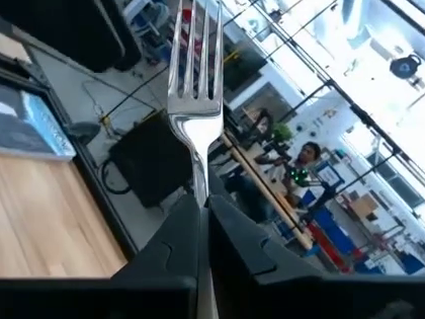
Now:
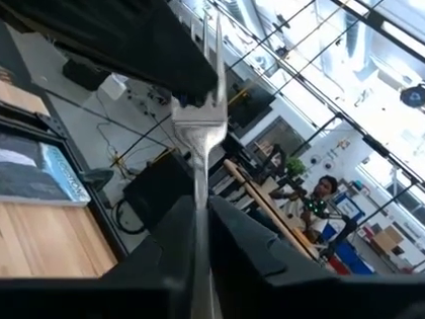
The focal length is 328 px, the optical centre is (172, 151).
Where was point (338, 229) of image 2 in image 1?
[317, 195]
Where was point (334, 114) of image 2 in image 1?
[323, 83]
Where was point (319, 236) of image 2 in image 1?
[299, 201]
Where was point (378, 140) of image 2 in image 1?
[365, 110]
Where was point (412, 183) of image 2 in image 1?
[392, 154]
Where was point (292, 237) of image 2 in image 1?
[275, 201]
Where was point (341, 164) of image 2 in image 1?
[326, 132]
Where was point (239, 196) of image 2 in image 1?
[225, 160]
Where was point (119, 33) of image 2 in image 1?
moved
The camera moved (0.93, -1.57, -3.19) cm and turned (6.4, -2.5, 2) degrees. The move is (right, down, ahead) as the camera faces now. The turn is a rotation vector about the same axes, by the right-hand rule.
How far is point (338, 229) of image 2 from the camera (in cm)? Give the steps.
Match in image 1: (317, 195)
Lens distortion: small
With the camera's turn undone = (317, 195) rotated by (-6.4, 2.5, -2) degrees = (340, 229)
Parallax in x = 340 - 338 = 2 px, too small to triangulate
Estimated depth: about 349.8 cm
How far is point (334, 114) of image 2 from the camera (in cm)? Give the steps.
Match in image 1: (323, 83)
Lens distortion: small
With the camera's turn undone = (323, 83) rotated by (-6.4, 2.5, -2) degrees = (336, 114)
Parallax in x = 336 - 334 = 2 px, too small to triangulate
Estimated depth: about 429.6 cm
